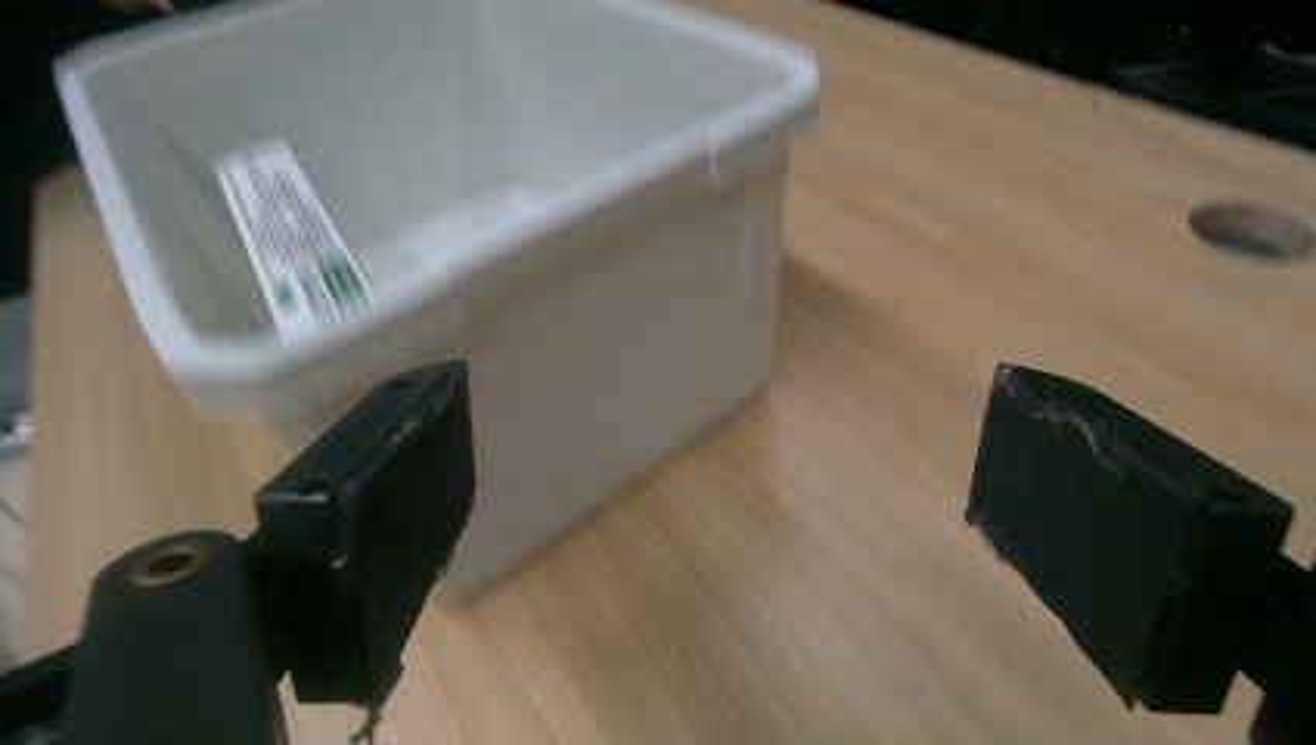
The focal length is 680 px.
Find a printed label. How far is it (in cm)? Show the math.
Location: (293, 234)
Edge pixels: (248, 251), (329, 219)
Size in the image = sqrt((329 - 248)^2 + (251 - 219)^2) = 87 px
True size: about 2.6 cm
Distance from the camera = focal length * true size / size in the image = 680 * 2.6 / 87 = 20.3 cm
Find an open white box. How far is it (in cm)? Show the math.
Location: (622, 311)
Edge pixels: (131, 299), (774, 299)
Size in the image = 774 - 131 = 643 px
True size: about 17.9 cm
Distance from the camera = focal length * true size / size in the image = 680 * 17.9 / 643 = 18.9 cm
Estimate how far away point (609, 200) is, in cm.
16.2
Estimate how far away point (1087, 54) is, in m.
1.507
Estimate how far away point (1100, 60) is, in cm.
153.8
